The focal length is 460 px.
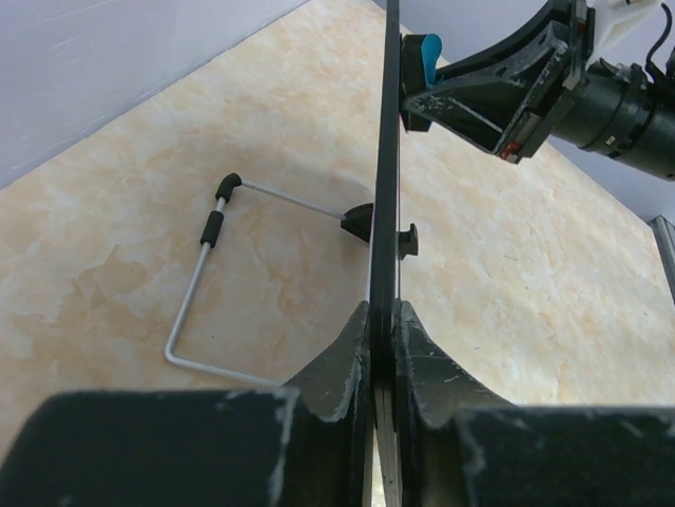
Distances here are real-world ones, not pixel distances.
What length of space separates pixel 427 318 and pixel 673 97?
0.779 ft

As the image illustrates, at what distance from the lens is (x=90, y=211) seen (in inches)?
11.63

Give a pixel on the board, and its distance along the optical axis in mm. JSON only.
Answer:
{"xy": [385, 158], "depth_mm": 135}

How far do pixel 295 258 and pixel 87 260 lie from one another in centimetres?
13.5

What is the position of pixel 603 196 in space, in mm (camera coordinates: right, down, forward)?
(469, -100, 756)

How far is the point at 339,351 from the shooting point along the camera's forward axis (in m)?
0.101

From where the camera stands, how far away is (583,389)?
43.2 centimetres

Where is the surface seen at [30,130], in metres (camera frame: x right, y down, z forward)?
(-0.176, -0.071, 0.280)

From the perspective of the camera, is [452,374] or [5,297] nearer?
[452,374]

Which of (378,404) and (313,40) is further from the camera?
(313,40)

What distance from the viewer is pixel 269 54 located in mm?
490

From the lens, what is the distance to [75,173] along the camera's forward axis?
30.5 centimetres

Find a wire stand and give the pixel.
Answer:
[198,280]

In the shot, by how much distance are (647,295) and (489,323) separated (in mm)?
375

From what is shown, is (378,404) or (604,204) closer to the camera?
(378,404)

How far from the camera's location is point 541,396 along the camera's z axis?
0.397 metres

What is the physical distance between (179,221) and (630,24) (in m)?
0.304

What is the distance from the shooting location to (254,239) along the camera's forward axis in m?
0.343

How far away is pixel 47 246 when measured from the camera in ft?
0.891
